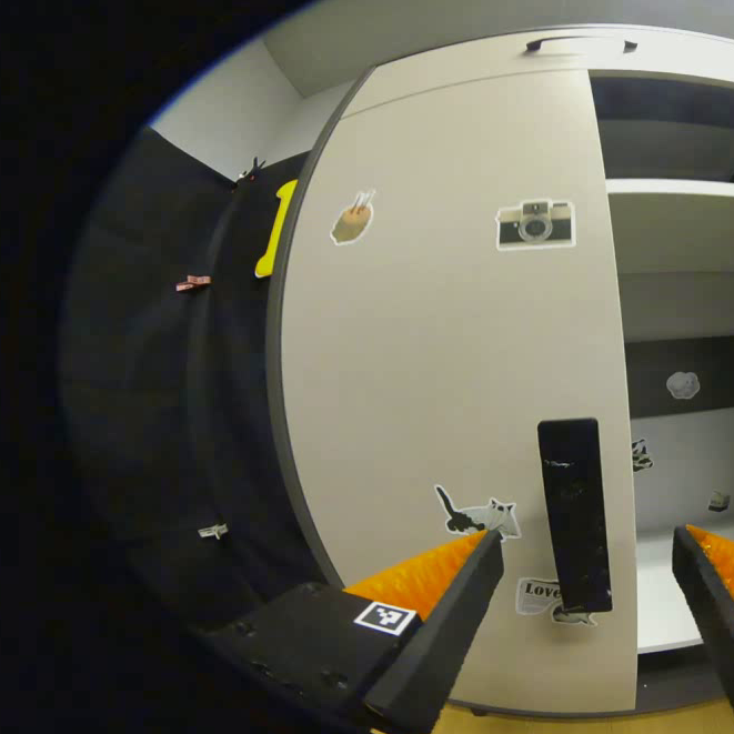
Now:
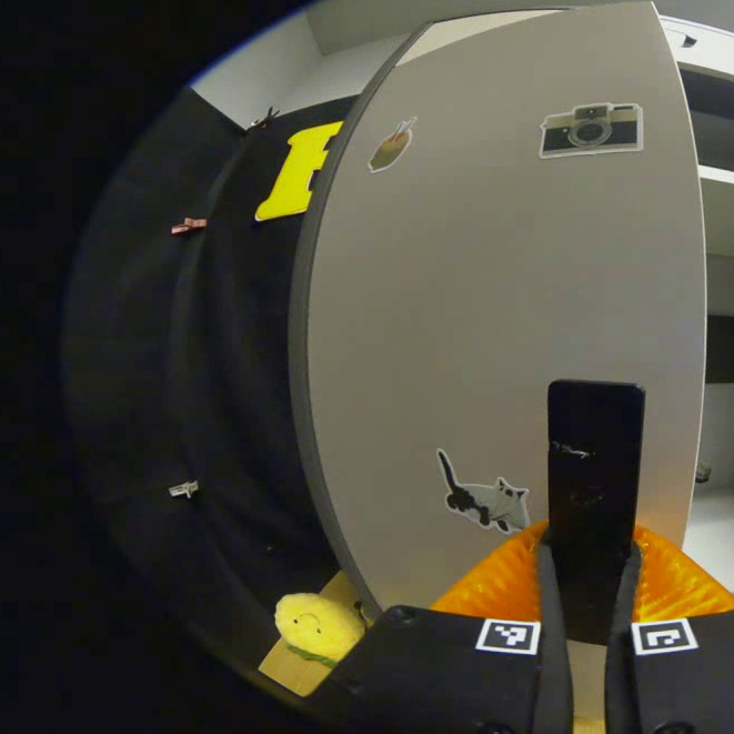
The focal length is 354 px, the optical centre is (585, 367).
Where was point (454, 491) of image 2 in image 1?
[453, 516]
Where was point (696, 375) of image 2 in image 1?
[623, 414]
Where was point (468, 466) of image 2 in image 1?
[461, 494]
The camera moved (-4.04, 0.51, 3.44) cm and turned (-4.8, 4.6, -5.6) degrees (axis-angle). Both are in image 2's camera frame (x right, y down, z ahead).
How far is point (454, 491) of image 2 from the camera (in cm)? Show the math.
In image 1: (453, 516)
Lens distortion: too large to triangulate
Estimated depth: about 16.4 cm
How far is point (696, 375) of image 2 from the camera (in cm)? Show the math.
In image 1: (623, 414)
Lens distortion: small
Without the rotation = (623, 414) rotated by (4.8, -4.6, 5.6) degrees = (591, 386)
Parallax in x = 591 - 696 = -105 px
Pixels from centre = 591 - 585 = 6 px
Depth = (focal length * move right - pixels from centre * move ahead) / parallax = (354 * (-4.04) - 6 * 3.44) / (-105) = (-1430.16 - 20.64) / (-105) = -1450.8 / (-105) = 13.8 cm
